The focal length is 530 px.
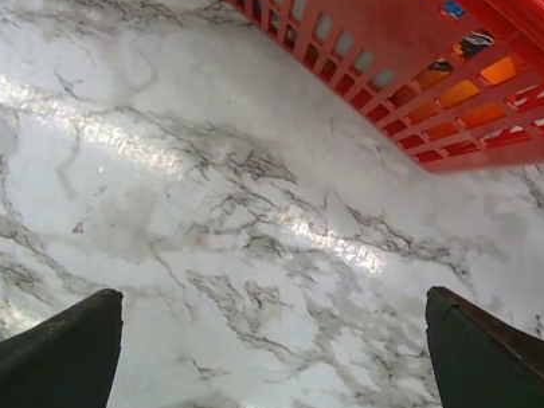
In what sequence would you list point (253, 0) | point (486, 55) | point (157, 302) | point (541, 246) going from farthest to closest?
point (541, 246) > point (157, 302) > point (253, 0) > point (486, 55)

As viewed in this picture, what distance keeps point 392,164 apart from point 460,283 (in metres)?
0.10

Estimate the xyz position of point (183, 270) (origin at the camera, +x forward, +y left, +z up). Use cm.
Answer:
(36.6, 6.1, -4.6)

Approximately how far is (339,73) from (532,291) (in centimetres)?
21.7

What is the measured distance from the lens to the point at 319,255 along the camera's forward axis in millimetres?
374

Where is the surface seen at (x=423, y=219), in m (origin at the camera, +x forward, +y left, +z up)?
(0.382, -0.111, -0.011)

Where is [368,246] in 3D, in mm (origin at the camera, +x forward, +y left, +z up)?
(377, -70, -31)

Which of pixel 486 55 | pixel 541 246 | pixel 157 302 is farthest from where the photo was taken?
pixel 541 246

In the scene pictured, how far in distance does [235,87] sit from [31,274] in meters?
0.19

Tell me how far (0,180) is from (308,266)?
0.22 m

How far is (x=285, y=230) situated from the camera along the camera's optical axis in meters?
0.37

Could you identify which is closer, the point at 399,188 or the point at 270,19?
the point at 270,19

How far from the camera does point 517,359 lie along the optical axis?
8.8cm

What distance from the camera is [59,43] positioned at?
37.9 cm

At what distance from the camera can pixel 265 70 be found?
0.39 m

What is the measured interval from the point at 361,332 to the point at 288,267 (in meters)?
0.07

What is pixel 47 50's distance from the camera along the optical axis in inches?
14.88

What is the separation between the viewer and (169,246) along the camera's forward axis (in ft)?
1.21

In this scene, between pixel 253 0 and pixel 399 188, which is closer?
pixel 253 0

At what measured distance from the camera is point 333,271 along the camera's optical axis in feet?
1.22

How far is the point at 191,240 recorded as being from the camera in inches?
14.52

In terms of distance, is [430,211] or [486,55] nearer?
[486,55]

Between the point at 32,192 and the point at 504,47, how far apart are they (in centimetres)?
30.9
